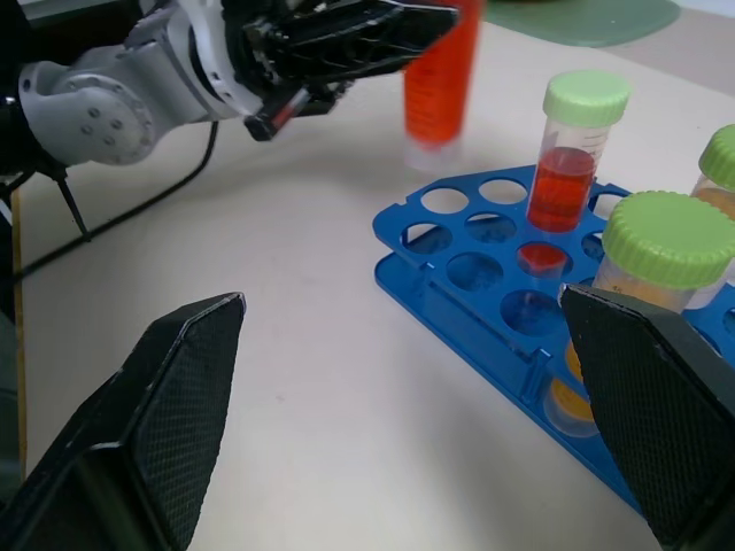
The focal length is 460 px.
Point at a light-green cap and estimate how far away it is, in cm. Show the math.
Position in the image: (582, 98)
Edges: (545, 93), (626, 103)
Span in the image = √((626 - 545)² + (103 - 93)²) = 82 px
Physical span ≈ 3.4 cm
Distance from the camera = focal length × physical span / span in the image = 460 × 3.4 / 82 = 19.1 cm
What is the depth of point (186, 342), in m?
0.072
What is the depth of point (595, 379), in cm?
8.8
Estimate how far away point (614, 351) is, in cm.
8.0
